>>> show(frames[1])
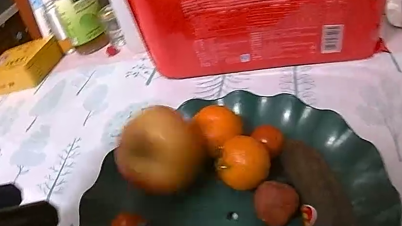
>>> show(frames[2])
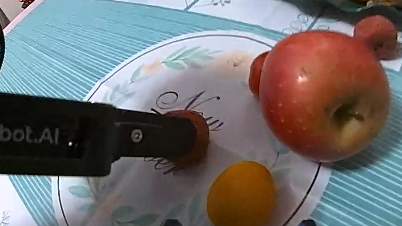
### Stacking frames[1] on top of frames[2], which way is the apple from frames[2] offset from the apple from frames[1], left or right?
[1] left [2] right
2

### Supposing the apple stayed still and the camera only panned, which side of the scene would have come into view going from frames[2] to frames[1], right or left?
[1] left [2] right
2

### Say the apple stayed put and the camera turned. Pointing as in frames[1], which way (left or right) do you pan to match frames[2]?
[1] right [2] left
2

